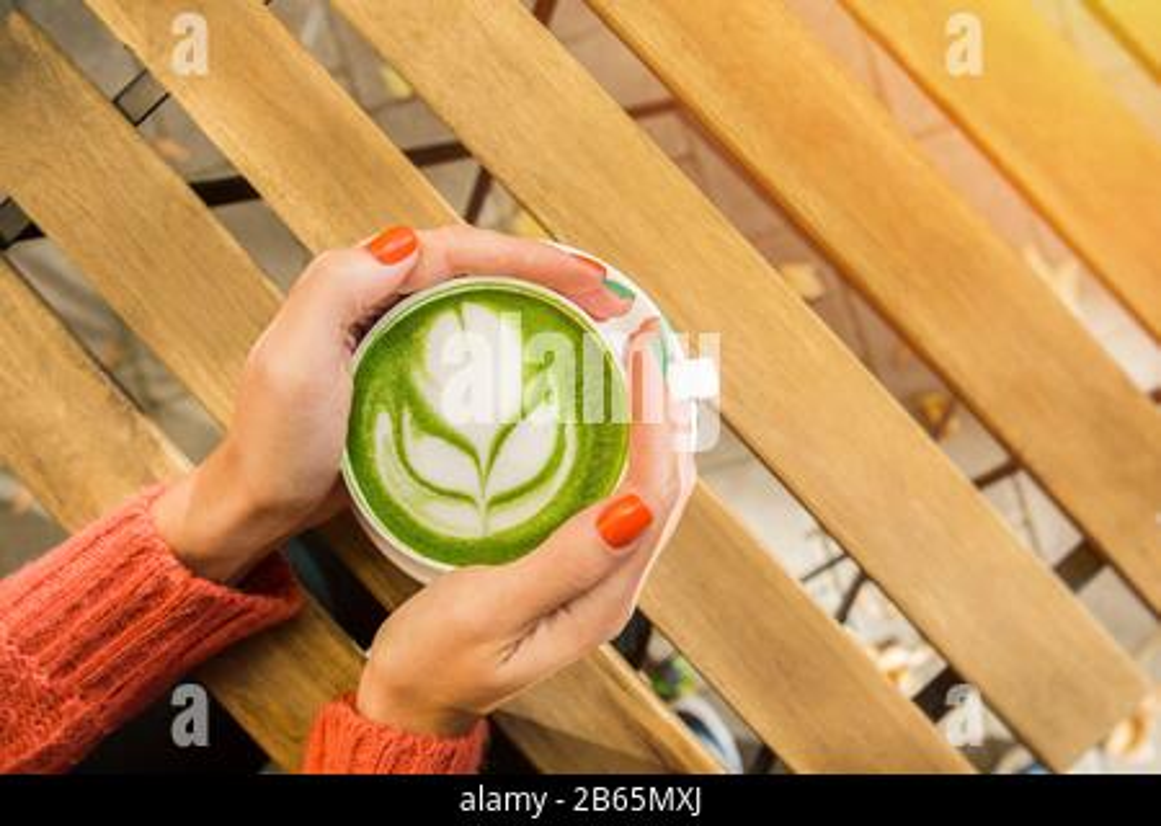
In camera coordinates, the white ceramic cup @ (605, 331) has a depth of 51 cm.
The distance between the lens and the point at (842, 383) is 58 cm.
In this image, the depth of the point at (525, 450) is roughly 52 cm.
Seen from the camera, the point at (1038, 636) lies at a depth of 60 cm.
Relative to the camera, the point at (940, 220) sits at a depth of 59 cm.
